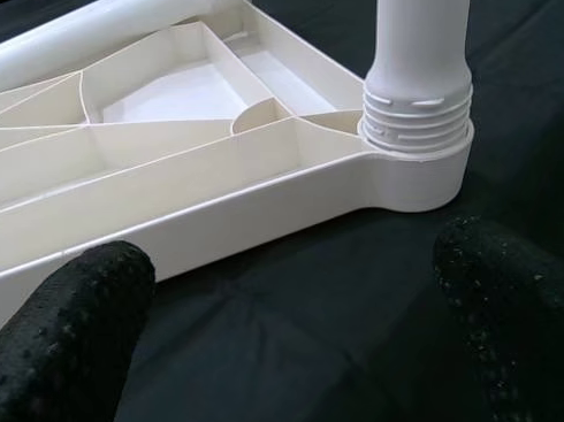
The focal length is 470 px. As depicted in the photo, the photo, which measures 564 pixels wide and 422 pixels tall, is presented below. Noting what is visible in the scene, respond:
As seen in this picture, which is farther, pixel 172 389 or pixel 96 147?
pixel 96 147

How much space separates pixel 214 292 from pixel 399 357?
9.1 centimetres

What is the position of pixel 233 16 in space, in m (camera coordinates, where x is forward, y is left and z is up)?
(0.454, 0.047, 0.188)

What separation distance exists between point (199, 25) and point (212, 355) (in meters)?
0.32

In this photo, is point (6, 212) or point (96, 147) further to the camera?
point (96, 147)

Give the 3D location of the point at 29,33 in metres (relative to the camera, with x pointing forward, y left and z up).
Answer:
(0.383, 0.210, 0.148)

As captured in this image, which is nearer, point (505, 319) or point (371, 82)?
point (505, 319)

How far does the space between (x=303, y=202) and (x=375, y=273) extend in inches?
1.95

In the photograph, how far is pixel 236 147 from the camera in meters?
0.26

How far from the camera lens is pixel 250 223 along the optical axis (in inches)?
9.18

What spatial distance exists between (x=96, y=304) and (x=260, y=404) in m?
0.13

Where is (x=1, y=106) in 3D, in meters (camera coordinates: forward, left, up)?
(0.355, 0.217, 0.081)

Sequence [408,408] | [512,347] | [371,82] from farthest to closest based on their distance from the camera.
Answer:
[371,82], [408,408], [512,347]

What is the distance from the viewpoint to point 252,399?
0.19 meters

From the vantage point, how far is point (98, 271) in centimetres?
7.9

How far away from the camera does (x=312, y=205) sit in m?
0.24

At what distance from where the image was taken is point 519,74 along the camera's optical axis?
1.204 ft

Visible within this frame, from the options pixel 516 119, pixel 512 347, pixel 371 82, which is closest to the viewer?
pixel 512 347

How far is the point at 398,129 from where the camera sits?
229 mm

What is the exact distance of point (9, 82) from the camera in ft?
1.21

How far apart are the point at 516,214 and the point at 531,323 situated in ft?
0.66

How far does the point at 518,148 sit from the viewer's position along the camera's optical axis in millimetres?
294

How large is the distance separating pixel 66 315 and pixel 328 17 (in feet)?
1.70
